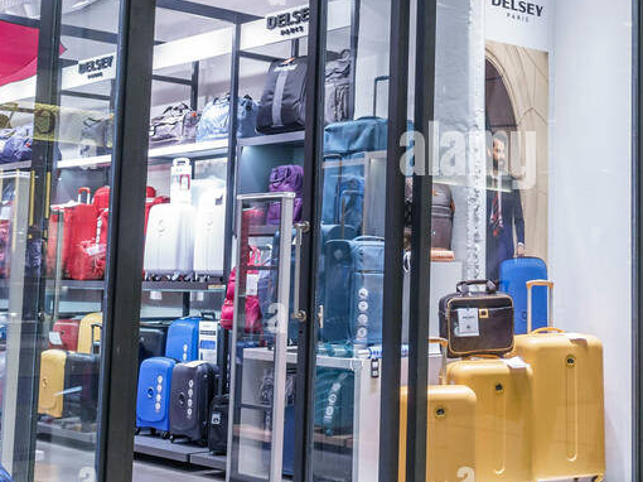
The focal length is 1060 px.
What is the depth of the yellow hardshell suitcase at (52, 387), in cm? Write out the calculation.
Edge pixels: (54, 348), (50, 417)
True size ≈ 21.6 cm
Size in pixels = √((54 − 50)² + (417 − 348)²) = 69 px
Distance = focal length × true size / size in pixels = 1060 × 21.6 / 69 = 331.8 cm
